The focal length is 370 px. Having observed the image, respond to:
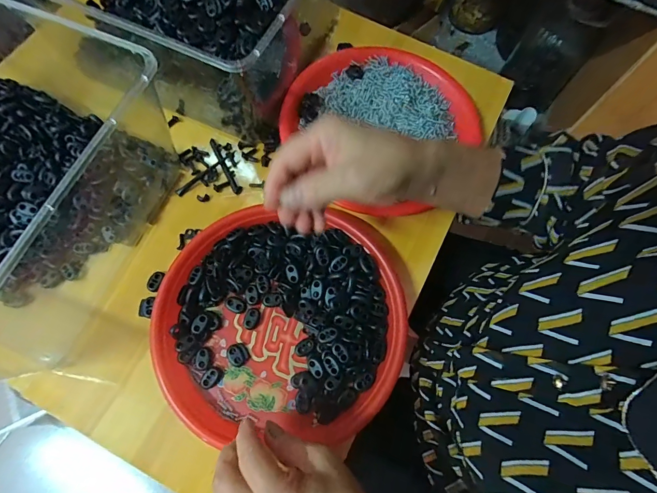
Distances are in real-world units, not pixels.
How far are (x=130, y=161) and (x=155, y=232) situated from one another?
0.085m

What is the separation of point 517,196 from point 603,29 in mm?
758

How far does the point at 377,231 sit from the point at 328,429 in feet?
0.678

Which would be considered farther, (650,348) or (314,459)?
(314,459)

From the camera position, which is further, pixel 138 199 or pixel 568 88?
pixel 568 88

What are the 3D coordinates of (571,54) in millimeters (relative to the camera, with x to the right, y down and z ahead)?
(579, -457, 874)

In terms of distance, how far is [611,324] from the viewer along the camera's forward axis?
21.6 cm

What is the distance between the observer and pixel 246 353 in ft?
1.183

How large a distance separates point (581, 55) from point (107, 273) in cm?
108.0

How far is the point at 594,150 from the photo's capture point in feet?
1.028

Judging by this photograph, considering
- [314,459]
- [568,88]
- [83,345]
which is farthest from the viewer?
[568,88]

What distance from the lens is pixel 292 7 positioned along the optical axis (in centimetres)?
47.7

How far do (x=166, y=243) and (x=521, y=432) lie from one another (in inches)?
14.35

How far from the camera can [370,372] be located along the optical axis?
1.148ft

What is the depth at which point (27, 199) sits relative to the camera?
0.383m

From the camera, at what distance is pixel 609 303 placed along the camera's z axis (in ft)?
0.710

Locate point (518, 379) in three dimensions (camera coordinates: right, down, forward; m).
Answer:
(0.130, 0.092, 0.250)

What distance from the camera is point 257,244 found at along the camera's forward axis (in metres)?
0.388

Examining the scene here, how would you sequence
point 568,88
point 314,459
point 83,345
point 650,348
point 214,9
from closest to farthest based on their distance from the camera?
1. point 650,348
2. point 314,459
3. point 83,345
4. point 214,9
5. point 568,88

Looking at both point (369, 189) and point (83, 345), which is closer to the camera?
point (369, 189)

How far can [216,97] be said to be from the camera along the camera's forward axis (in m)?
0.437

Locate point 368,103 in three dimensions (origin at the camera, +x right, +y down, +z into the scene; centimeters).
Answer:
(4.9, -17.4, 44.7)

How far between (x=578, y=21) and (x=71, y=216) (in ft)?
3.275
